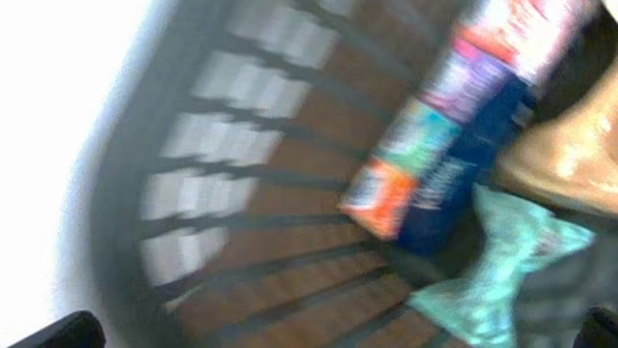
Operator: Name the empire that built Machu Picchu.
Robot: The Inca Empire
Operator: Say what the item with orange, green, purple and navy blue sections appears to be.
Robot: A colorful printed packet
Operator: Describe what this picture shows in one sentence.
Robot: A blurry close-up looks into a dark slatted plastic basket holding a multicolored packet, a crumpled teal item and a tan object.
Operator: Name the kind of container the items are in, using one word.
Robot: Basket
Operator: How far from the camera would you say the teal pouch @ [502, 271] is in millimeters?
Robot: Around 336 millimetres.
